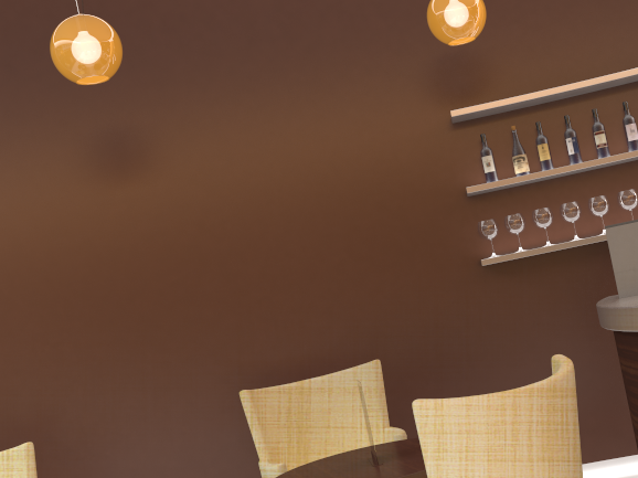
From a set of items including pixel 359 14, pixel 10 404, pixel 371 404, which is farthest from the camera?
pixel 359 14

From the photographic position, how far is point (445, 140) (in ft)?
19.1

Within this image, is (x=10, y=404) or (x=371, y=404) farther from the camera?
(x=10, y=404)

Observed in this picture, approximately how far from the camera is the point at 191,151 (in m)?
5.83

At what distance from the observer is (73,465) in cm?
556

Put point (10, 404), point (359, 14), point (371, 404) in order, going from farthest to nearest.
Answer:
point (359, 14) > point (10, 404) > point (371, 404)

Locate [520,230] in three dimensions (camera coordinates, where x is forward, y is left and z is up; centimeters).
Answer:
(558, -116, 5)

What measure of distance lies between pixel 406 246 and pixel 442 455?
9.74 feet

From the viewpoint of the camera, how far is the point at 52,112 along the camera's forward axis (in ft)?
18.8

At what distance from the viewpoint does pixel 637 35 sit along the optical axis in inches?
219

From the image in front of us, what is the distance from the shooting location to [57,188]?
224 inches

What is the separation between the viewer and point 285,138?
231 inches

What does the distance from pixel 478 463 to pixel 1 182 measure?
3.67m

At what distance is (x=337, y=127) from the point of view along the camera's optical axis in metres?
5.87

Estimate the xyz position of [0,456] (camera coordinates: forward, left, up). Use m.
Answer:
(4.51, 1.42, -0.98)

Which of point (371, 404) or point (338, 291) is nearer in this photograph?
point (371, 404)

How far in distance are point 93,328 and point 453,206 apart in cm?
219

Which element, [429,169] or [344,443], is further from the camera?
[429,169]

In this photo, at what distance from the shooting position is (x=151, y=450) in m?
5.65

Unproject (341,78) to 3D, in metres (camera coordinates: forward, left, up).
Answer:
(5.89, -0.14, 0.95)

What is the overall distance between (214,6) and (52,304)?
77.2 inches

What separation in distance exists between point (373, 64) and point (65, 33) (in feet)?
7.01

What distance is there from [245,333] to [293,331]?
276mm
